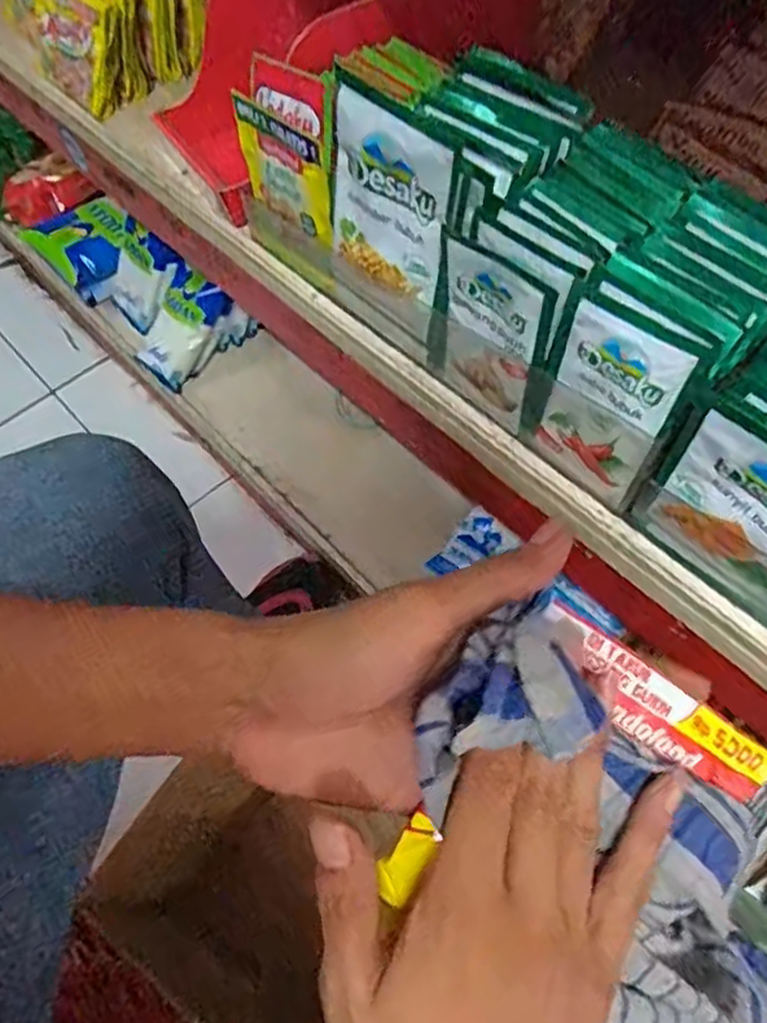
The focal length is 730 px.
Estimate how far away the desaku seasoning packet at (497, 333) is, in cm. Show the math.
Edges: (445, 234), (517, 434)
Real size ≈ 10.5 cm
Size in pixels = sqrt((517 - 445)^2 + (434 - 234)^2) = 213 px
Distance = focal length * real size / size in pixels = 730 * 10.5 / 213 = 36.0 cm
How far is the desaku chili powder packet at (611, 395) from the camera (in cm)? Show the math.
Edges: (658, 291), (557, 467)
Real size ≈ 9.4 cm
Size in pixels = sqrt((658 - 557)^2 + (467 - 291)^2) = 203 px
Distance = focal length * real size / size in pixels = 730 * 9.4 / 203 = 33.8 cm
